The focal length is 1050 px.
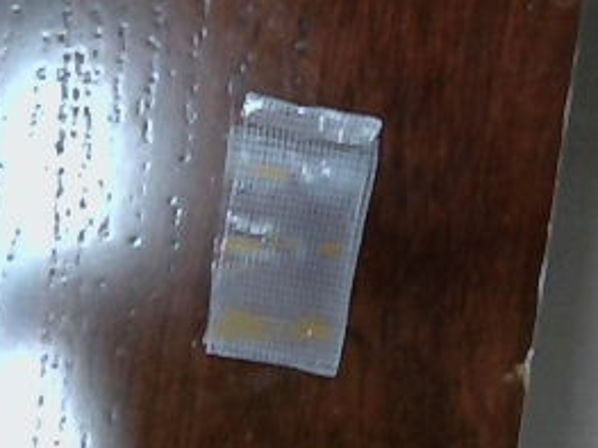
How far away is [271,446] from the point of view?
0.229m

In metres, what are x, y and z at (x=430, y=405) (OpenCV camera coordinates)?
(0.028, 0.039, 0.226)

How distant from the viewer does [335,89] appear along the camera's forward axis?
21.4 centimetres

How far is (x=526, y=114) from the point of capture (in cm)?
21.2

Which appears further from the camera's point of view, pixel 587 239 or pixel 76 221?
pixel 587 239

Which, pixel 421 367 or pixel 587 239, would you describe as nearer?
pixel 421 367

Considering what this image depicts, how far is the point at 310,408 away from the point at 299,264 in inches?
1.23

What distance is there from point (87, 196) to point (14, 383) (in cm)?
4.3

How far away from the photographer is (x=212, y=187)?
219mm

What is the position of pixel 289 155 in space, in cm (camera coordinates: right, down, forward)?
(-0.2, -1.4, 21.7)

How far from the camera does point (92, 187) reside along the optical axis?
0.728 ft

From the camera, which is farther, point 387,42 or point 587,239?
point 587,239

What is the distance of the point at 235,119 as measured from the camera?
0.216 m

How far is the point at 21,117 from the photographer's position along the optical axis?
0.220m

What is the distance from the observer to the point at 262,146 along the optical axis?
0.217 metres

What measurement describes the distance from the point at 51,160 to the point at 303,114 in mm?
53

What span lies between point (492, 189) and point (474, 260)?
0.050ft

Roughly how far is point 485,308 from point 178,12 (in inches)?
3.46

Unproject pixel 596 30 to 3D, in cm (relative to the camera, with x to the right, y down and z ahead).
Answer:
(11.2, -7.3, 38.8)

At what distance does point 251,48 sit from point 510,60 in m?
0.053

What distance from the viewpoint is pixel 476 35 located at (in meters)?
0.210
